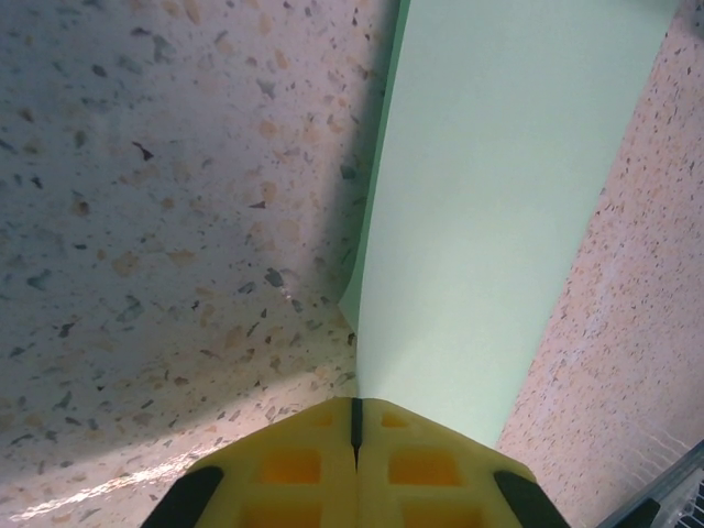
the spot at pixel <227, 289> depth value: 3 inches
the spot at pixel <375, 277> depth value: 4 inches
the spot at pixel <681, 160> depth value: 7 inches
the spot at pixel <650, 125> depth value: 6 inches
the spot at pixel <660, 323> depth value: 9 inches
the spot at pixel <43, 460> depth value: 3 inches
